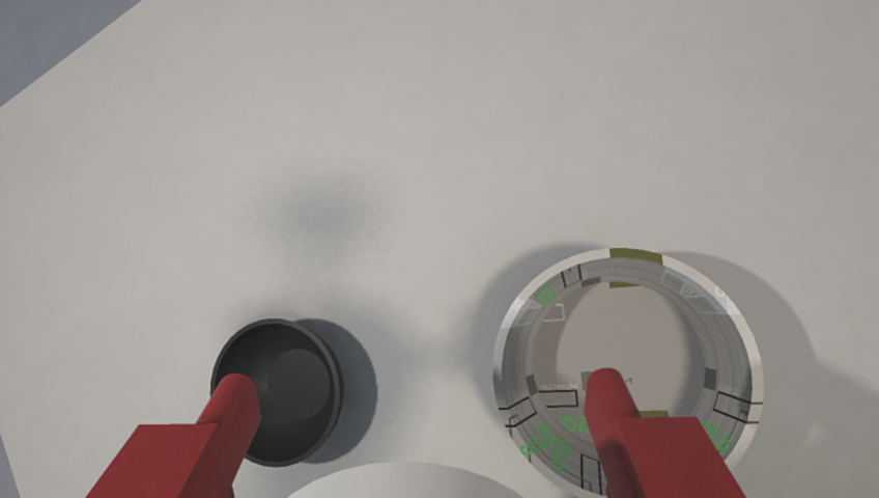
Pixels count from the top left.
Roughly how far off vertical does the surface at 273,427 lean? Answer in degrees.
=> Approximately 43 deg.
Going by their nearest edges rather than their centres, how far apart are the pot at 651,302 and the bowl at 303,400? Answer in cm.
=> Approximately 9 cm.
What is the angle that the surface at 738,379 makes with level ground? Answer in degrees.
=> Approximately 78 deg.
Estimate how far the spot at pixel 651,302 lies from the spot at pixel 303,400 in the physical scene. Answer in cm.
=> Approximately 21 cm.
